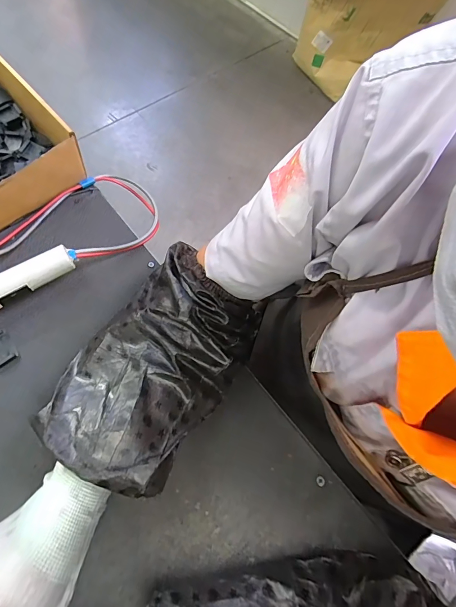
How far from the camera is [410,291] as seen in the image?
0.21 metres

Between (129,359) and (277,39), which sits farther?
(277,39)

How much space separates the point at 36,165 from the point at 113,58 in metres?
1.55

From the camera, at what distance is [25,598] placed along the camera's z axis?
0.828 ft

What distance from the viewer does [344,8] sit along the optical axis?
134.7cm

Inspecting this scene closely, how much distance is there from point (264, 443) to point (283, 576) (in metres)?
0.10

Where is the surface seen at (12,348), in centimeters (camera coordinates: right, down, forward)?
(-22.2, 4.3, 36.4)

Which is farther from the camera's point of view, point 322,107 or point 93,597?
point 322,107

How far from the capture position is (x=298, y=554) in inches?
13.74

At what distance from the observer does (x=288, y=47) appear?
5.464ft

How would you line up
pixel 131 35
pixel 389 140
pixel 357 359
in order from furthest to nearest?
pixel 131 35 → pixel 357 359 → pixel 389 140

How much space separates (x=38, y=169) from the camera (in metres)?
0.37

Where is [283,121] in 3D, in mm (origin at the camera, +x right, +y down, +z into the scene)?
(266, -885, 1649)

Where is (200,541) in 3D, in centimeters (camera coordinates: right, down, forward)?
(-2.6, 19.7, 34.2)

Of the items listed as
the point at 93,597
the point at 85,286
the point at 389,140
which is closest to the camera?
the point at 389,140

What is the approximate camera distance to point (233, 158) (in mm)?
1406

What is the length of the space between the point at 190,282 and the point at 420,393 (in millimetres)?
194

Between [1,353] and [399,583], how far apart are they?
0.39 meters

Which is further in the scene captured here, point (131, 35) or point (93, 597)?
point (131, 35)

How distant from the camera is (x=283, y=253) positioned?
280 mm

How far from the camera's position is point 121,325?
1.083 feet

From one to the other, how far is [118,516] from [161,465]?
7.2 centimetres

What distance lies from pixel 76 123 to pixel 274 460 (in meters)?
1.55
